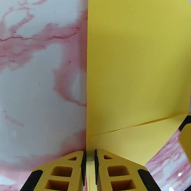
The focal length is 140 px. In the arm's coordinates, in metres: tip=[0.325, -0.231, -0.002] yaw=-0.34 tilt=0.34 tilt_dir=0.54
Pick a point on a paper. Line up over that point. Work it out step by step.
Paper: pixel (138, 61)
Where the gripper would land: (81, 150)
Error right in the image ~ 0.035 m
Error up in the image ~ 0.062 m
Image right, in the arm's axes = (cos(yaw), sin(yaw)) = (cos(-0.34), sin(-0.34)) = (0.943, -0.333)
Image up, in the arm's axes = (-sin(yaw), cos(yaw)) = (0.333, 0.943)
Move = error right * image right + error up * image up = 0.035 * (0.943, -0.333) + 0.062 * (0.333, 0.943) = (0.054, 0.047) m
Target = tip + move = (0.325, -0.231) + (0.054, 0.047) = (0.379, -0.184) m
Length of the move = sqrt(0.054**2 + 0.047**2) = 0.072 m
Lined up before moving (within 0.02 m)? 0.072 >= 0.02, so no
